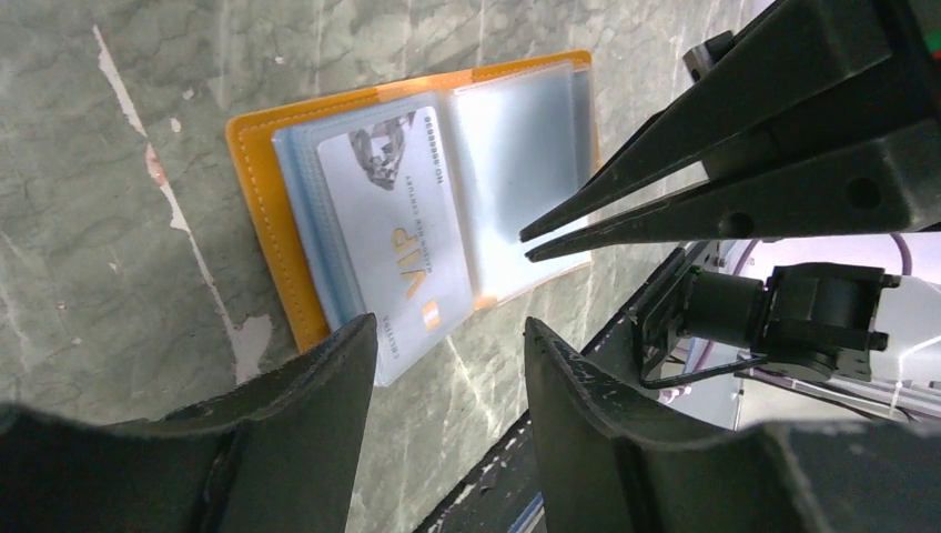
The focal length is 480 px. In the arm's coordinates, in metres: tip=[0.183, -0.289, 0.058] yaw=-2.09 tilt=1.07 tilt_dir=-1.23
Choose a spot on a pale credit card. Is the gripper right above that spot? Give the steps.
Pale credit card: pixel (383, 163)
Going straight down, the gripper lands at: (385, 309)
Offset right in the picture ≈ -0.001 m
Offset up in the picture ≈ 0.050 m
Picture right, in the arm's axes = (cos(yaw), sin(yaw)) = (cos(-2.09), sin(-2.09)) = (-0.496, -0.868)
Picture up, in the arm's axes = (-sin(yaw), cos(yaw)) = (0.868, -0.496)
Move = offset right × picture right + offset up × picture up = -0.001 × (-0.496, -0.868) + 0.050 × (0.868, -0.496) = (0.044, -0.024) m
Target = tip + move = (0.183, -0.289) + (0.044, -0.024) = (0.227, -0.313) m
Distance to move = √(0.044² + (-0.024)²) = 0.050 m
Lined up (within 0.02 m)? 0.050 ≥ 0.02, so no
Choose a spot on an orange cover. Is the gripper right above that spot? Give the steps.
Orange cover: pixel (250, 130)
Going straight down, the gripper lands at: (385, 309)
Offset right in the picture ≈ -0.043 m
Offset up in the picture ≈ 0.057 m
Picture right, in the arm's axes = (cos(yaw), sin(yaw)) = (cos(-2.09), sin(-2.09)) = (-0.496, -0.868)
Picture up, in the arm's axes = (-sin(yaw), cos(yaw)) = (0.868, -0.496)
Move = offset right × picture right + offset up × picture up = -0.043 × (-0.496, -0.868) + 0.057 × (0.868, -0.496) = (0.071, 0.009) m
Target = tip + move = (0.183, -0.289) + (0.071, 0.009) = (0.254, -0.280) m
Distance to move = √(0.071² + 0.009²) = 0.072 m
Lined up (within 0.02 m)? 0.072 ≥ 0.02, so no
